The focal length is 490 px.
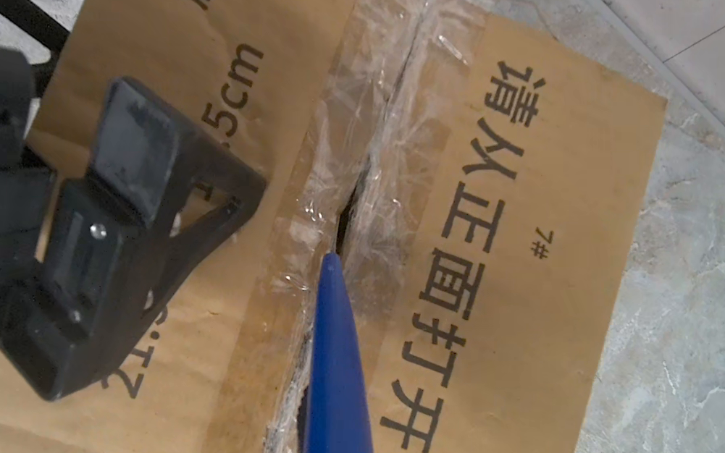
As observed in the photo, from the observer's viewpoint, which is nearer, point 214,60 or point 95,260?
point 95,260

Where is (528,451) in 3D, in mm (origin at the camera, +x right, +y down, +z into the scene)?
(59, 76, 172)

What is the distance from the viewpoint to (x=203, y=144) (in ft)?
0.341

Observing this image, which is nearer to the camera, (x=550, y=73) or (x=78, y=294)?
(x=78, y=294)

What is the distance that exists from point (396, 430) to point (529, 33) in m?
0.145

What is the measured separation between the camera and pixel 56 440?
140mm

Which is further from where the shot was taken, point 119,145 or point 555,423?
point 555,423

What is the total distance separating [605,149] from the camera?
0.642 feet

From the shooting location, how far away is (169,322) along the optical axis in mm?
153

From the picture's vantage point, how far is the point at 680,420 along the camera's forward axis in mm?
409

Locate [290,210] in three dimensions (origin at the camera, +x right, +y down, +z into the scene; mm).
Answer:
(-26, -4, 167)

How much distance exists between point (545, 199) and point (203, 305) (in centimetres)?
12.8

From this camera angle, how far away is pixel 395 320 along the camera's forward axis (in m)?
0.168

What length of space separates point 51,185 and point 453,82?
13.6 centimetres

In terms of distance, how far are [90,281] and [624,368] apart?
16.35 inches

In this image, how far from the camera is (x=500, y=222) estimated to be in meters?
0.182

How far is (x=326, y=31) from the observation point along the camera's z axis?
176mm

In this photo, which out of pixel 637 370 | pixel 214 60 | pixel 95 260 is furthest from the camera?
pixel 637 370

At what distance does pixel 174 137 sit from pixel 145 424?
97 mm

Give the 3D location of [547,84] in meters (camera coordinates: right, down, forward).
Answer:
(0.068, -0.049, 0.194)

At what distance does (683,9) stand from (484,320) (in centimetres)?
38.5

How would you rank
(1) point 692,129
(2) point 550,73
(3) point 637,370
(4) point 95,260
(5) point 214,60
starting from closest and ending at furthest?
(4) point 95,260, (5) point 214,60, (2) point 550,73, (3) point 637,370, (1) point 692,129

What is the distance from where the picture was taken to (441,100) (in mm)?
183
